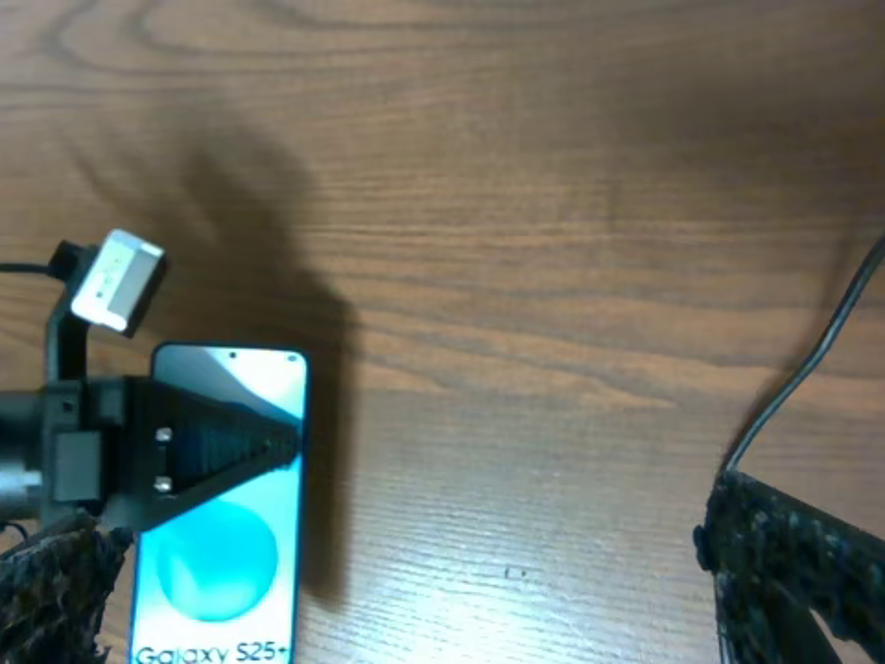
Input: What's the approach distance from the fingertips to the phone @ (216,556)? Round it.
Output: around 14 centimetres
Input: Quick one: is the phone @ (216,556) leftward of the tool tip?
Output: yes
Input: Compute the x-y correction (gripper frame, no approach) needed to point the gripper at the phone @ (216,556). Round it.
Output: left 8 centimetres / down 15 centimetres
